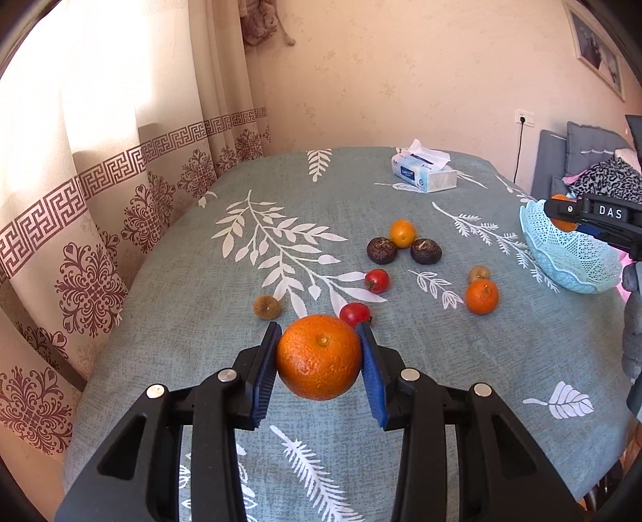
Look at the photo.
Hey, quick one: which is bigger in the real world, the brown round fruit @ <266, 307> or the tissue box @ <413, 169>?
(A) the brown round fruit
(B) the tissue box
B
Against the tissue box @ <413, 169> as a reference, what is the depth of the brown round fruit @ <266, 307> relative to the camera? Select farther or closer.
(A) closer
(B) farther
A
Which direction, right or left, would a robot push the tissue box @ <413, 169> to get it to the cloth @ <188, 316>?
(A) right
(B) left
B
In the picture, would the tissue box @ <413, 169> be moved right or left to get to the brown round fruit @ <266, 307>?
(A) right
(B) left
B
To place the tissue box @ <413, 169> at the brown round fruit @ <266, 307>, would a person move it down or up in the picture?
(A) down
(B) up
A
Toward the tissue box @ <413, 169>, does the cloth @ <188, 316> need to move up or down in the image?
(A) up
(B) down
A
